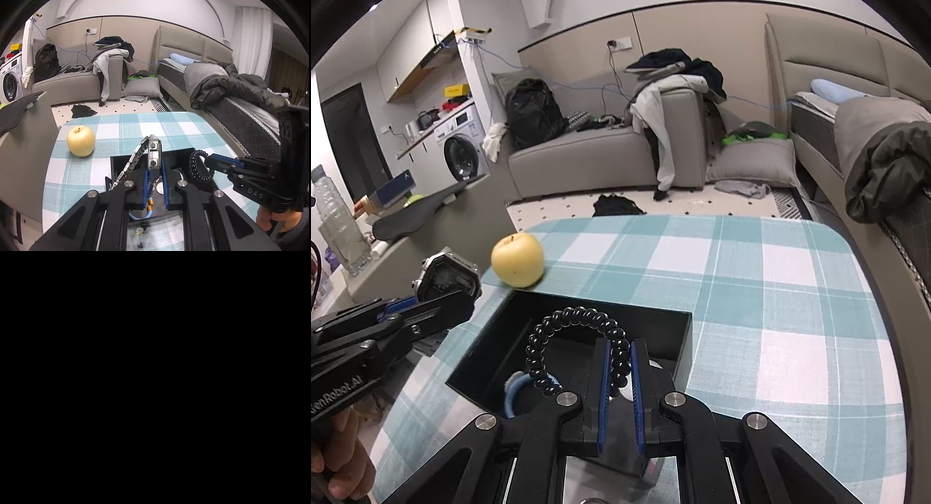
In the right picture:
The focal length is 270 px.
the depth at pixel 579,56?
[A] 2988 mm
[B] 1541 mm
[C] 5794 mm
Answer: B
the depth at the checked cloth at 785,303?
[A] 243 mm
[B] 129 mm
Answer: A
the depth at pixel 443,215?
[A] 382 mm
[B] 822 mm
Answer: A
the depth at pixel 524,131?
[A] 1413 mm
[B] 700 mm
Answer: A
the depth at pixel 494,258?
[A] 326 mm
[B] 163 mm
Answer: A
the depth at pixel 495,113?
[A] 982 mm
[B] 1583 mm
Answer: B
